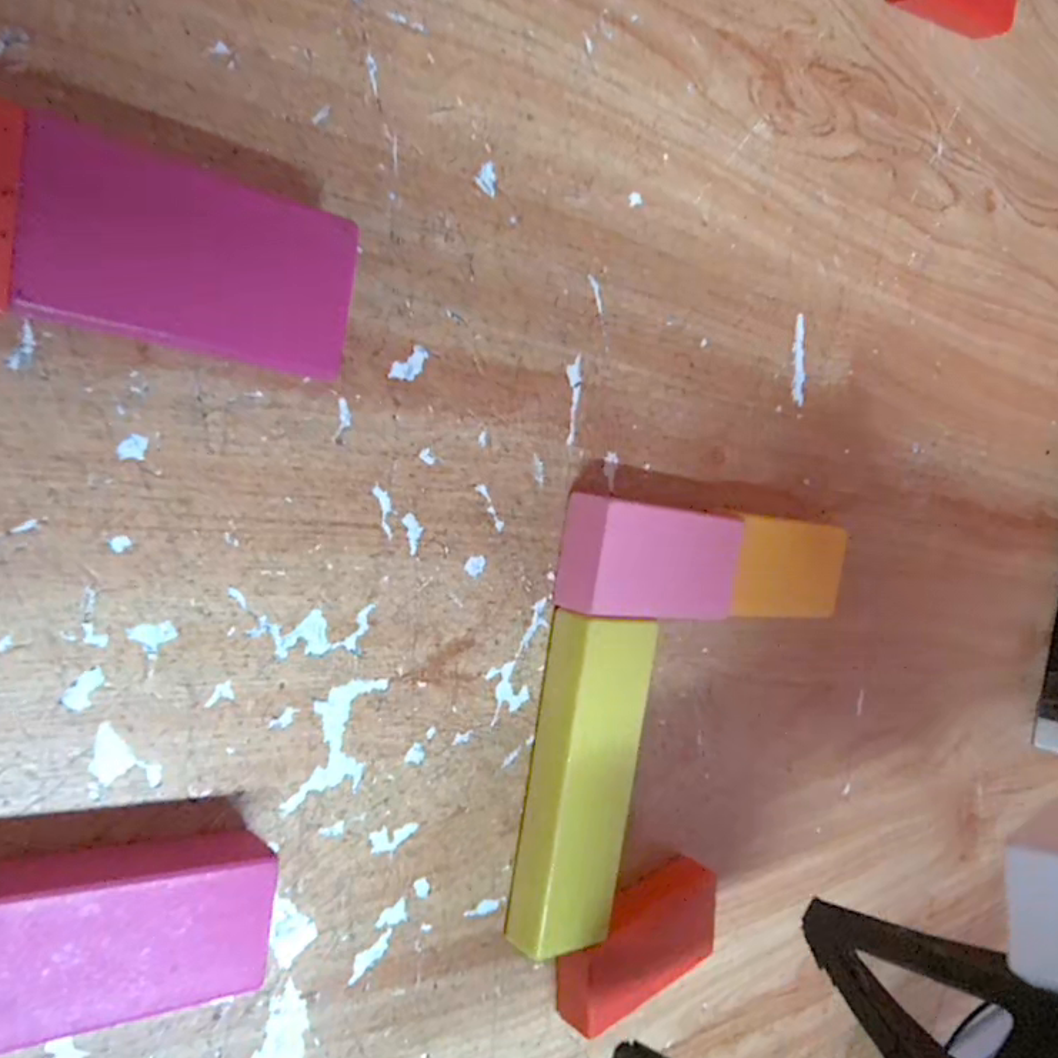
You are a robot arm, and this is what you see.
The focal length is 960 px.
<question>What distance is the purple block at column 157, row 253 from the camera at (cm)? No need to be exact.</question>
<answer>The purple block at column 157, row 253 sits about 16cm away.</answer>
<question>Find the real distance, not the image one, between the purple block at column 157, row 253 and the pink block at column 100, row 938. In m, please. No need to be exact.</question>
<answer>Close to 0.11m.</answer>
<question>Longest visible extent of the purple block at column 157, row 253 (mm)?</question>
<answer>Around 58mm long.</answer>
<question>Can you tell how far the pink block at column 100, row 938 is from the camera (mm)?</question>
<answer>Roughly 175mm from the viewpoint.</answer>
